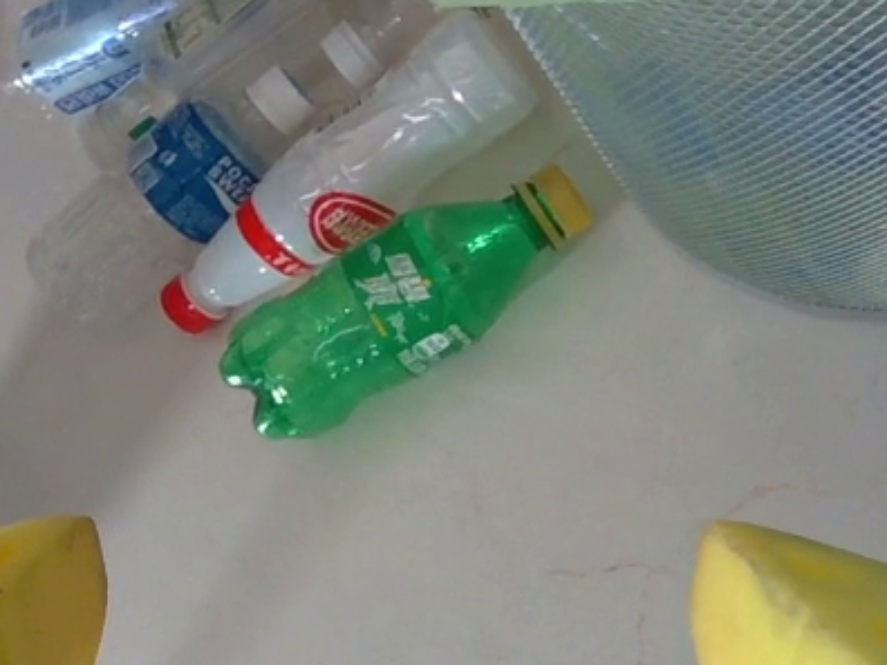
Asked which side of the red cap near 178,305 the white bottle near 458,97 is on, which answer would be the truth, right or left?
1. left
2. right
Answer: 2
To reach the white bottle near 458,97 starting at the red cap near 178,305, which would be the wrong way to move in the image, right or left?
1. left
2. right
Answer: 1
